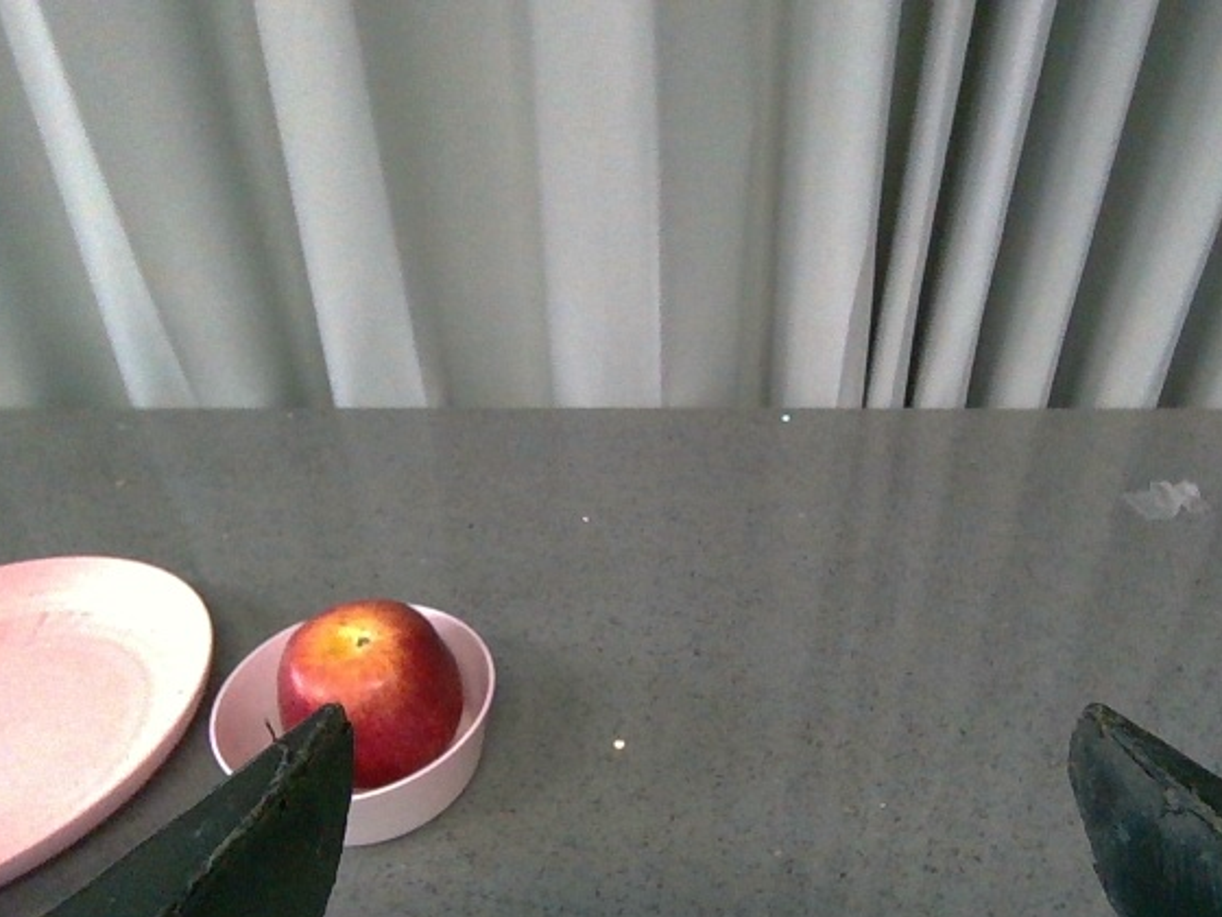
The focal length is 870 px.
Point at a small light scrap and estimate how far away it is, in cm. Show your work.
Location: (1168, 501)
Edge pixels: (1122, 501), (1203, 501)
Size in the image = 1203 − 1122 = 81 px
Actual size ≈ 5.7 cm
Distance = focal length × actual size ÷ size in the image = 870 × 5.7 ÷ 81 = 61.2 cm
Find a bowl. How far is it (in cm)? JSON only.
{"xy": [437, 791], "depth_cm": 36.1}
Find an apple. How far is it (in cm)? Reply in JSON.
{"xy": [372, 686], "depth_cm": 34.4}
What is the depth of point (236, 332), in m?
0.71
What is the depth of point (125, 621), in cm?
48.0
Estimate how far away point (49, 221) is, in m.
0.67
